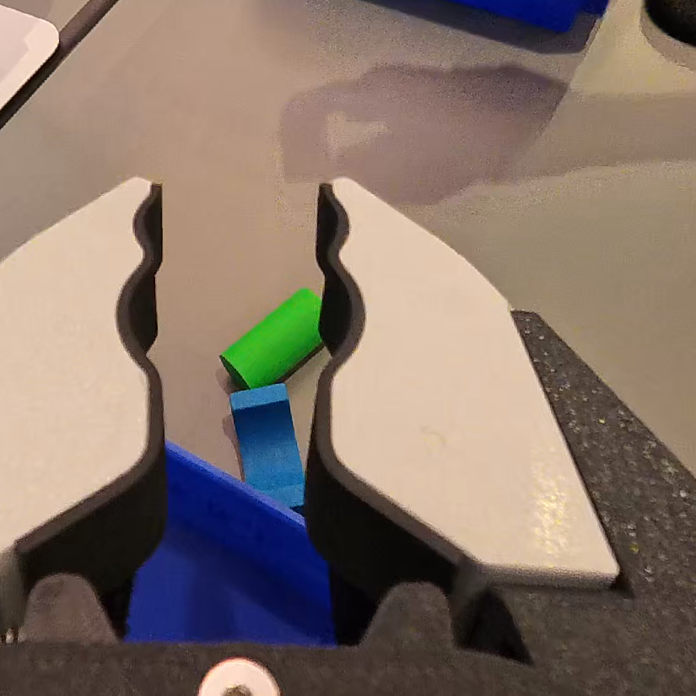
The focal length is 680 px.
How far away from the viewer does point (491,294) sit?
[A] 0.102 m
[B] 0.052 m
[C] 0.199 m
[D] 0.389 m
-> A
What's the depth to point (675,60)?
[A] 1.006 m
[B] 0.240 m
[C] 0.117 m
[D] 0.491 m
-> D
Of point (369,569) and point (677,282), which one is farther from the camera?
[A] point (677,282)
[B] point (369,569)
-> A
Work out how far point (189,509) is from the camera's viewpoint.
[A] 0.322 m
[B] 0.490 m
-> A
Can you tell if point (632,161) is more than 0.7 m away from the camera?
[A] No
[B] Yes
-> A
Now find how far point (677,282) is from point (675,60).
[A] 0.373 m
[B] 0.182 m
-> B
